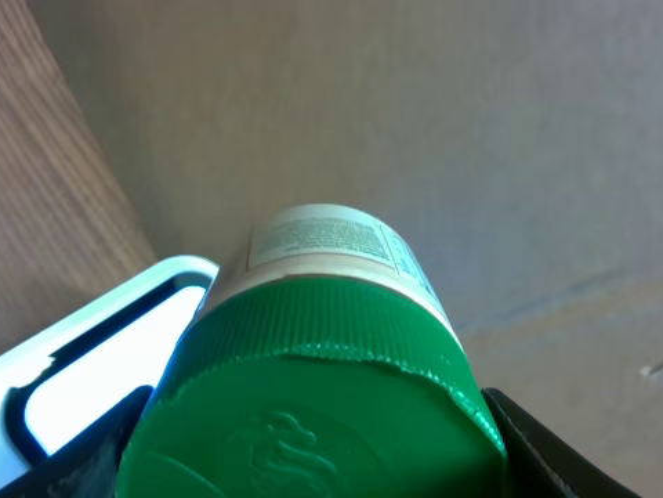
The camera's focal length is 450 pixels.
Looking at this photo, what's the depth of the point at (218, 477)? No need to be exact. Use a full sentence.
The estimated depth of the point at (218, 477) from the camera is 3 in.
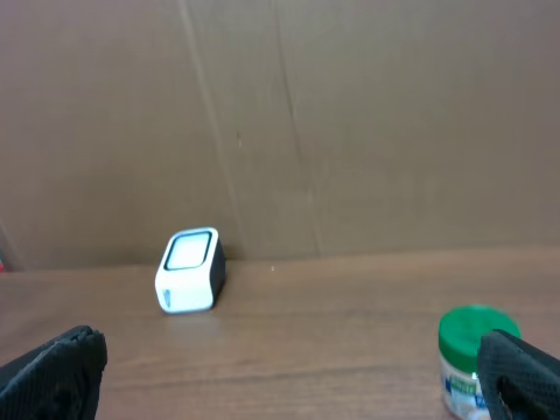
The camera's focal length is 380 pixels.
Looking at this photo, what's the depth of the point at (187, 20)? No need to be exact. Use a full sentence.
The estimated depth of the point at (187, 20) from the camera is 23 in.
